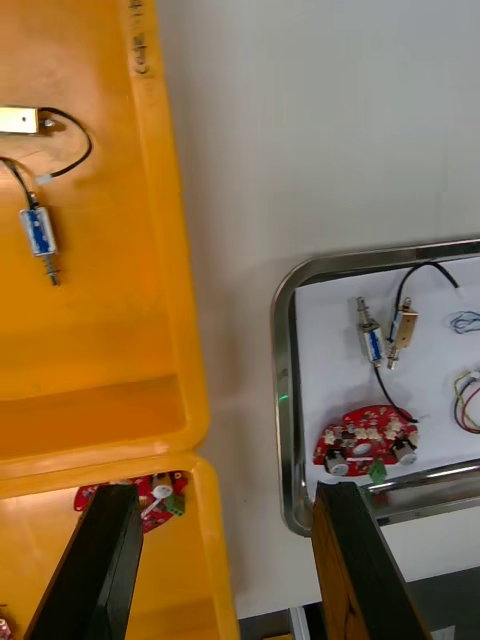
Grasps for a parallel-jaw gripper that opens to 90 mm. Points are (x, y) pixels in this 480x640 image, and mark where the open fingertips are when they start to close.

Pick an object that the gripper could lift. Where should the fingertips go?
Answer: [[18, 243], [75, 231]]

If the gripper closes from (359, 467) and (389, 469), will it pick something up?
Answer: Yes

